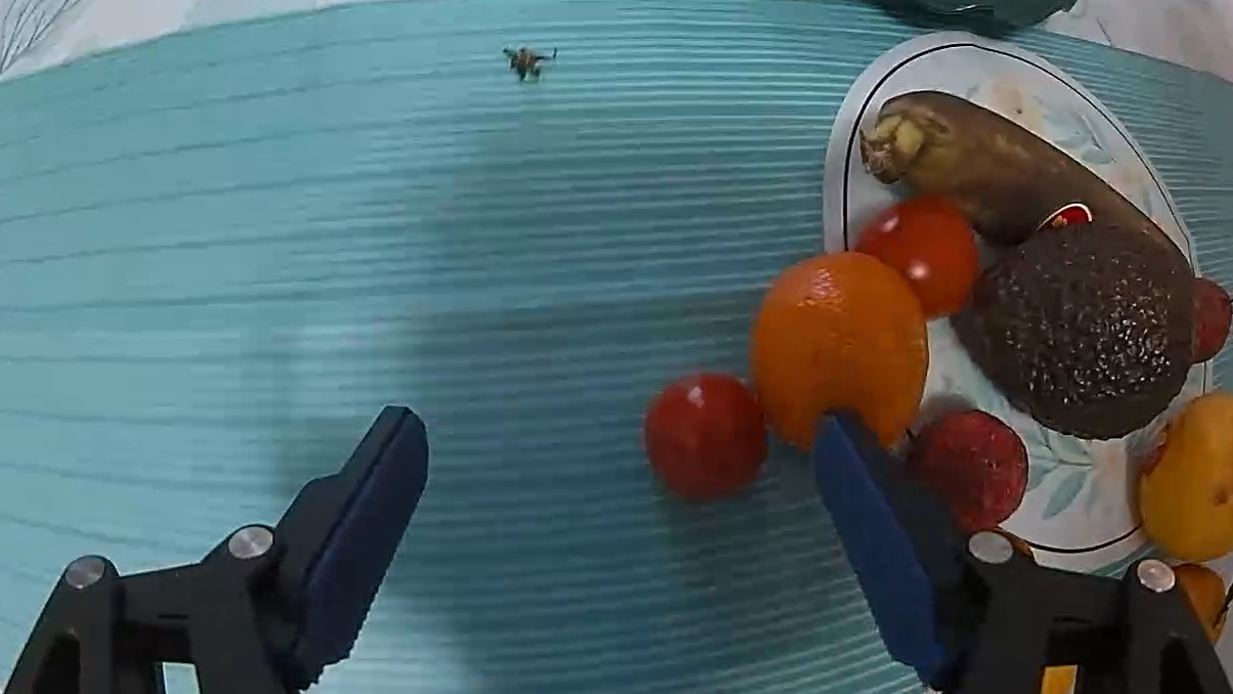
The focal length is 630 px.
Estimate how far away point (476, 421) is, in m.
0.143
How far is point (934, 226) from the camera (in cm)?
14.7
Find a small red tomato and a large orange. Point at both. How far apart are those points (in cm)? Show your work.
Small red tomato: pixel (705, 422), depth ≈ 12.6 cm
Large orange: pixel (841, 339), depth ≈ 11.9 cm
Offset in the image plane ≈ 3.2 cm
Depth offset = 12.6 − 11.9 = 0.7 cm
Total distance = √(offset in the image plane² + depth offset²) = √(3.2² + 0.7²) = 3.3 cm
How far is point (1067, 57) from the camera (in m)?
0.226
